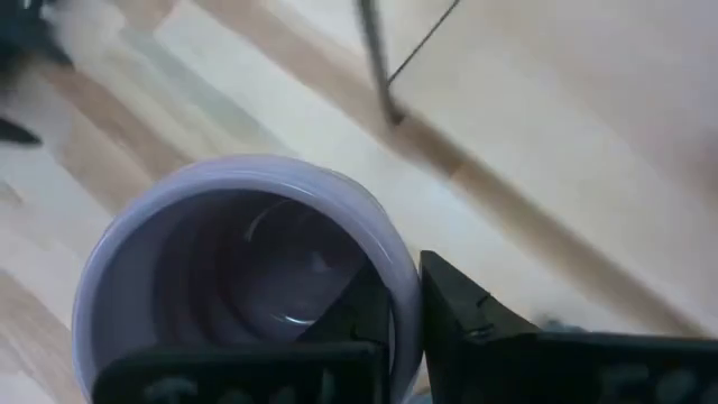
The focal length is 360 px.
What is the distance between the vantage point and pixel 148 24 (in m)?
0.308

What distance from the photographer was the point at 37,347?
285mm

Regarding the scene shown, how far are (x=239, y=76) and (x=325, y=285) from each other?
21.1cm

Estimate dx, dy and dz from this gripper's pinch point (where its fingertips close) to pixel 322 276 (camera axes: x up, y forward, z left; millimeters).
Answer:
(-10, 35, 26)

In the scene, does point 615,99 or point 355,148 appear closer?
point 615,99

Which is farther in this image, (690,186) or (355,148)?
(355,148)

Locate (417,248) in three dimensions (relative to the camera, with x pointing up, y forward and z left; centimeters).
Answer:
(-3.0, 24.7, -3.8)

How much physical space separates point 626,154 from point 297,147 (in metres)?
0.204

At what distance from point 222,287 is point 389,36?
0.218 metres

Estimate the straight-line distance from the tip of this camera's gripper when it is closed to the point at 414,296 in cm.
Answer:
2.4

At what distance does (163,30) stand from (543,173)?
315 millimetres

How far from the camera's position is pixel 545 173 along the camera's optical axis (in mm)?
196

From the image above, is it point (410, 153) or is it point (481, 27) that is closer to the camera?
point (481, 27)

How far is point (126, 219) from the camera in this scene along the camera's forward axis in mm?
87

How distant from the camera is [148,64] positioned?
0.303m

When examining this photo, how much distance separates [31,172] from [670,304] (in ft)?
1.514

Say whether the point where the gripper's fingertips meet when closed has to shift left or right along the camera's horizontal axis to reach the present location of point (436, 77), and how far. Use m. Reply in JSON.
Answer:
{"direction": "right", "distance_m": 0.034}

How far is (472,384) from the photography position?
0.061 metres

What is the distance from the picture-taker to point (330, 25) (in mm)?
279

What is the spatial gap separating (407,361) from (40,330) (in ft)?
1.117

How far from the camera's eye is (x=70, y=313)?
0.934 feet

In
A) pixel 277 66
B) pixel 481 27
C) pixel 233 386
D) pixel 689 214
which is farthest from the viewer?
pixel 277 66

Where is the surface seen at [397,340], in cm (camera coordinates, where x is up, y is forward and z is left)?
(-3.1, 8.4, -0.8)

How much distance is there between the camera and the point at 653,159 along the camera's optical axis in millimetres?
188

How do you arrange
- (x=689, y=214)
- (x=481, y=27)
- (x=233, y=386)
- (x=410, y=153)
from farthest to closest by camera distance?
(x=410, y=153) > (x=481, y=27) > (x=689, y=214) > (x=233, y=386)

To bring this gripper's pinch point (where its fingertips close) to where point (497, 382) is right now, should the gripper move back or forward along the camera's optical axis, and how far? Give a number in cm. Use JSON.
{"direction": "back", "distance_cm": 5.7}

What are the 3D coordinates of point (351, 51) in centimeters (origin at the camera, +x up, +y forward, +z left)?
(11.5, 27.3, 0.7)
